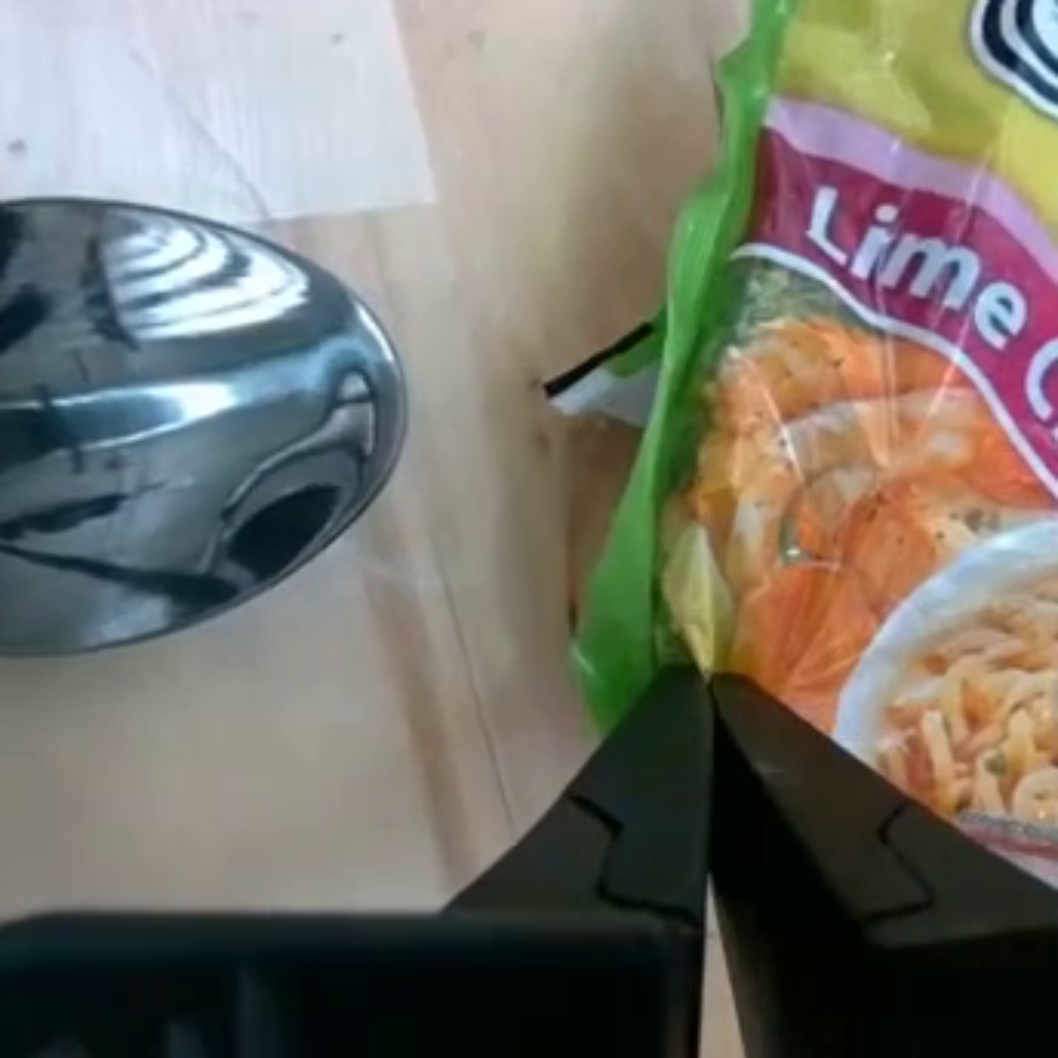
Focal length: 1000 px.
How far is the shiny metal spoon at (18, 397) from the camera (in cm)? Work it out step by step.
Real size ≈ 3.7 cm
Edges: (18, 201), (18, 656)
Size in the image = 656 − 201 = 455 px
Depth = focal length × real size ÷ size in the image = 1000 × 3.7 ÷ 455 = 8.1 cm
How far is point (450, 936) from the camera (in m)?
0.035
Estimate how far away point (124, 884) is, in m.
0.095
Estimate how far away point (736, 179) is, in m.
0.109
